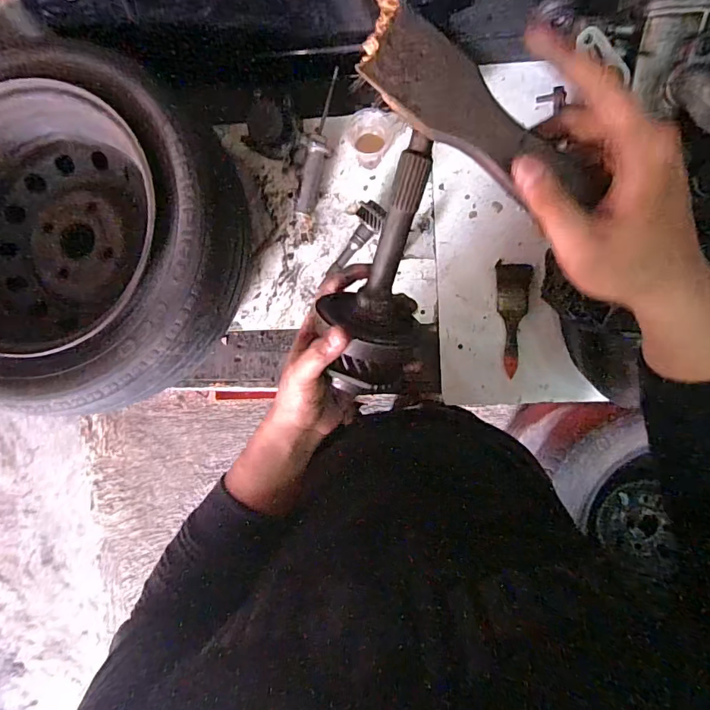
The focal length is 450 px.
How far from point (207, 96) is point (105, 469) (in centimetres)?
121.5

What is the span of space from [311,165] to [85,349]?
43.8 centimetres

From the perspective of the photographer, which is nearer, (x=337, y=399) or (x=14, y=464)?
(x=337, y=399)

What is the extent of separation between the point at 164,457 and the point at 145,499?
0.149m

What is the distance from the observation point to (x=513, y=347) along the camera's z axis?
0.726 meters

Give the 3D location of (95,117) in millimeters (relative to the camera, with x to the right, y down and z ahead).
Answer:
(-381, -348, 660)

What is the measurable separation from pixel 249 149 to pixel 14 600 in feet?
5.657

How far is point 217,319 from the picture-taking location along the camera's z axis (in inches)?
26.77

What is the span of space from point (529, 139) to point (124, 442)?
4.945 feet

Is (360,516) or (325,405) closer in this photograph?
(325,405)

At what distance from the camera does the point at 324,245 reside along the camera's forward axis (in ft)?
2.549

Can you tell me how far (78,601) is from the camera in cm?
158.7

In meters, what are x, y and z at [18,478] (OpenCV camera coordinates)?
(-1.176, 0.431, 1.571)

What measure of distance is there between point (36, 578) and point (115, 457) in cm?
57.0

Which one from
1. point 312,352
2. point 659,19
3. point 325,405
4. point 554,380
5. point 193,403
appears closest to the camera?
point 312,352

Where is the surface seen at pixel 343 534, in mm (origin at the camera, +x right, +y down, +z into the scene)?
(-14, 212, 531)

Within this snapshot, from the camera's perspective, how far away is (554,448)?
3.031 ft

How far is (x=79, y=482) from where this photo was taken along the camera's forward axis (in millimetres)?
1472

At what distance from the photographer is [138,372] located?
61.8 cm

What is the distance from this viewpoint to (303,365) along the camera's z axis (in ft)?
1.060

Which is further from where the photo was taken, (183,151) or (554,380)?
(554,380)

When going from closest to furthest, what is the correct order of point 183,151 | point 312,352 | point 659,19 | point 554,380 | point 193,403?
point 312,352 < point 659,19 < point 183,151 < point 554,380 < point 193,403

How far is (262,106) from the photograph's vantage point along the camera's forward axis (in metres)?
0.701
